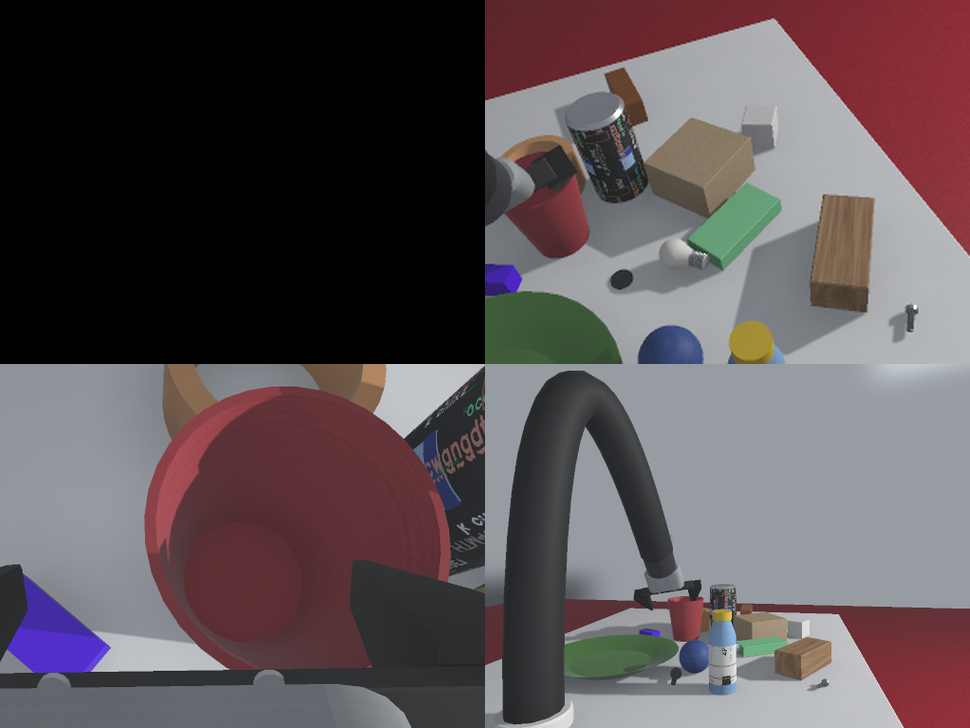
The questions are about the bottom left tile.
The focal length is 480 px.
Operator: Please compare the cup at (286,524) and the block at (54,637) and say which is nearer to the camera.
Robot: Should be the block.
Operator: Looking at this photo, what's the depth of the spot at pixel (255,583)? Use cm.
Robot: Estimated at 22.0 centimetres.
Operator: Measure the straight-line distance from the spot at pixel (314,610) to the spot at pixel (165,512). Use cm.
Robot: They're about 8.7 centimetres apart.
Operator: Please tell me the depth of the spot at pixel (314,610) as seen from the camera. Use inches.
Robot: About 7.9 inches.
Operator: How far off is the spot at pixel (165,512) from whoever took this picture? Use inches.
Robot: Estimated at 5.6 inches.
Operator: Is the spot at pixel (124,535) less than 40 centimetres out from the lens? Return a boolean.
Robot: True
